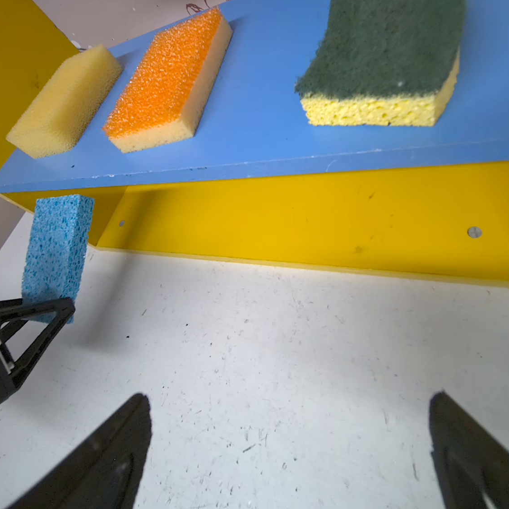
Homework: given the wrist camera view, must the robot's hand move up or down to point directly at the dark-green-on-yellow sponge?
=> Up.
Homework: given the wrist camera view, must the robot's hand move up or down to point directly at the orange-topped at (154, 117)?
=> Up.
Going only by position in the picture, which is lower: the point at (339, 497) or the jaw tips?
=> The point at (339, 497).
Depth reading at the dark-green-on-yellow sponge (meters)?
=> 0.13 m.
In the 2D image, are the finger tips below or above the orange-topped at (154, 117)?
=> Below.
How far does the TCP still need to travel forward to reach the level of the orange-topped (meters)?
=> 0.15 m.
